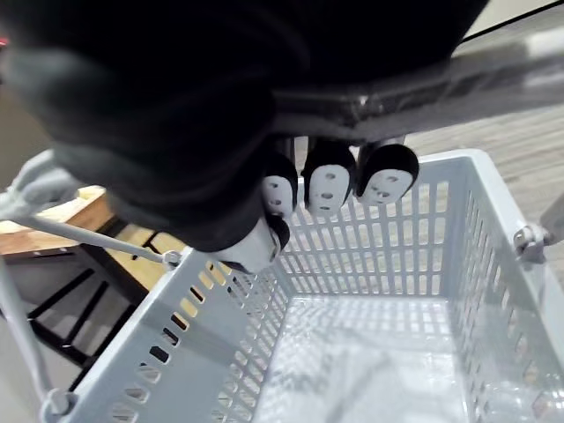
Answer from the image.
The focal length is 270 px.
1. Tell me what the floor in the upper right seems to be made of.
Wood or wood-look planks.
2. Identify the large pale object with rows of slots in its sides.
It is an empty basket.
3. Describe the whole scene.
A black robotic hand with white-tipped fingers is gripping a grey bar above a pale, slotted container with nothing in it. A grey plank-patterned floor is visible behind it, and furniture with dark legs stands to the left.
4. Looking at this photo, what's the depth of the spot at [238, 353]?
Estimated at 30.2 cm.
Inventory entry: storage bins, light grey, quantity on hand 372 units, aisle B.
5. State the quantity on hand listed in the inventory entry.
372 units
